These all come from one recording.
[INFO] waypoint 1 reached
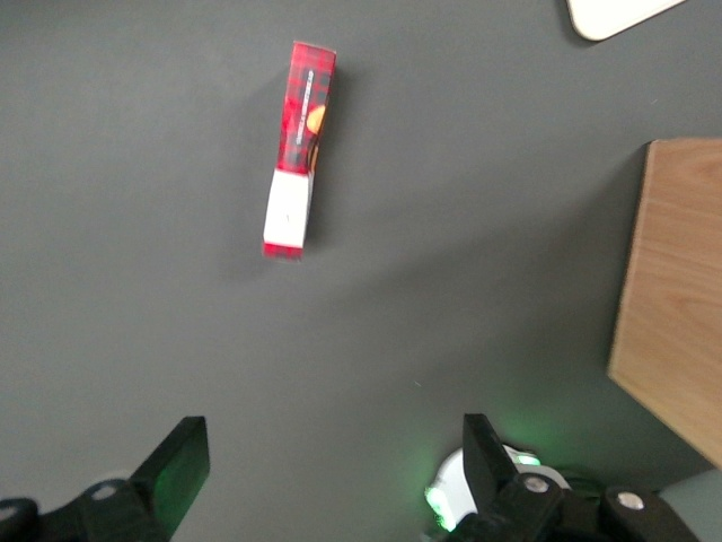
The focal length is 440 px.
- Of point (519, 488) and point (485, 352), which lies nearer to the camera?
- Comparing how far point (519, 488) and point (485, 352) are from the camera, the nearer is point (519, 488).
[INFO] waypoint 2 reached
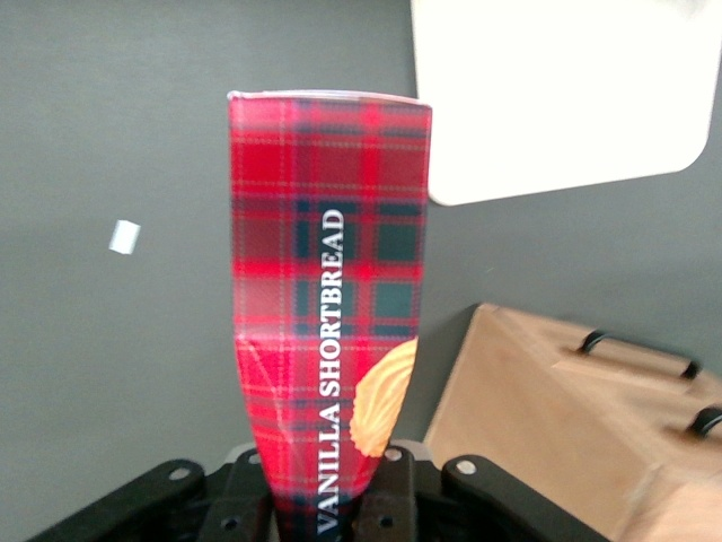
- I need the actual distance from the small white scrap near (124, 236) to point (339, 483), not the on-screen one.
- The small white scrap near (124, 236) and point (339, 483) sit about 484 mm from each other.
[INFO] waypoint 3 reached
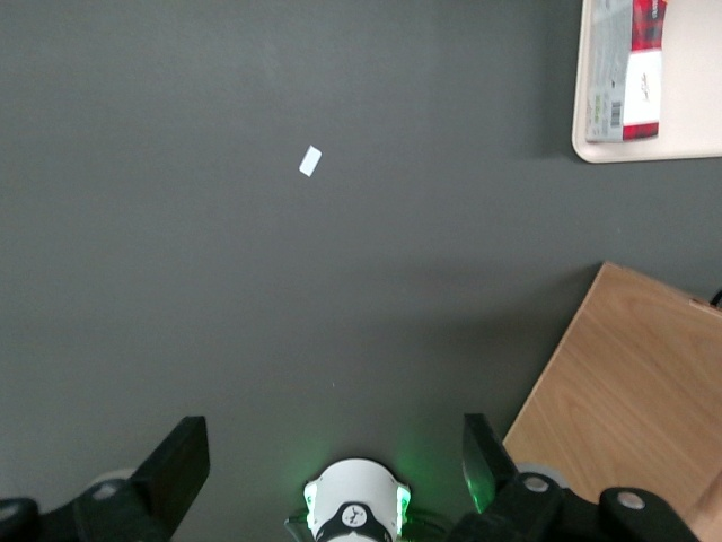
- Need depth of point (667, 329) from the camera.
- In this image, the depth of point (667, 329) is roughly 477 mm.
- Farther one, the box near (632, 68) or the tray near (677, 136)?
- Between the box near (632, 68) and the tray near (677, 136), the object deeper in the scene is the tray.
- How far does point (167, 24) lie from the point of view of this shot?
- The camera is separated from point (167, 24) by 560 mm.
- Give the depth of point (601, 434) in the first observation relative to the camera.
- The distance between the camera and point (601, 434) in the first observation comes out to 713 mm.
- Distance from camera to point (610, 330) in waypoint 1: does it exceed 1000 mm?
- No
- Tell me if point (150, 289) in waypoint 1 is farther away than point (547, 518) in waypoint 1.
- Yes
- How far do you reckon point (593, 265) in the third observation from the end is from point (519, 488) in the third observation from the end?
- Going straight from point (593, 265) in the third observation from the end to point (519, 488) in the third observation from the end covers 593 mm.
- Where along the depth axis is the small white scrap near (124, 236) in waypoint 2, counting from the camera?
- The camera is separated from the small white scrap near (124, 236) in waypoint 2 by 493 mm.
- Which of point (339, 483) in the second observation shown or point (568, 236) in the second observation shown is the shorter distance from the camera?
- From the camera's viewpoint, the closer of point (339, 483) in the second observation shown and point (568, 236) in the second observation shown is point (339, 483) in the second observation shown.
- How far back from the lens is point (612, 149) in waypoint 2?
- The depth of point (612, 149) in waypoint 2 is 557 mm.
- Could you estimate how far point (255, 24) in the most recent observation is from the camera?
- The depth of point (255, 24) in the most recent observation is 557 mm.
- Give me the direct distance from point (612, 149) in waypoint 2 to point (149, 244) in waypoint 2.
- Going straight from point (612, 149) in waypoint 2 to point (149, 244) in waypoint 2 covers 581 mm.
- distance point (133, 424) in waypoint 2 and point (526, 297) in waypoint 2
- The distance from point (133, 424) in waypoint 2 to point (526, 297) in waypoint 2 is 554 mm.
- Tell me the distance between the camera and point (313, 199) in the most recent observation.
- The camera is separated from point (313, 199) in the most recent observation by 621 mm.
